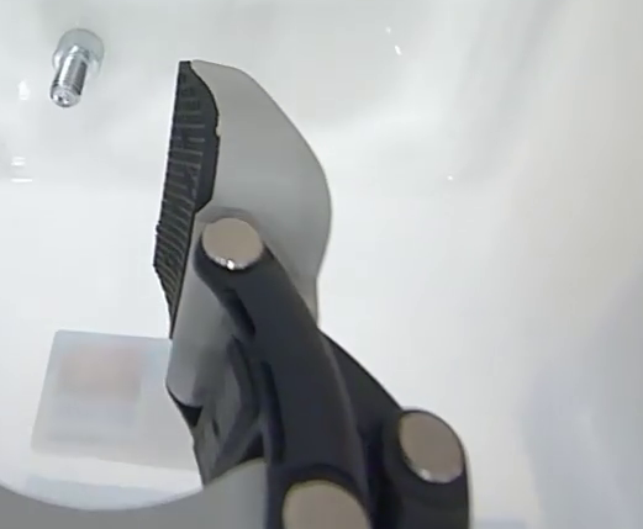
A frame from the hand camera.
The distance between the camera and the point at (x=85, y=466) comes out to 14 centimeters.
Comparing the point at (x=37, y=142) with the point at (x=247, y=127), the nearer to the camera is the point at (x=247, y=127).
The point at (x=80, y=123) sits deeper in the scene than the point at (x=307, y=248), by 6 centimeters.
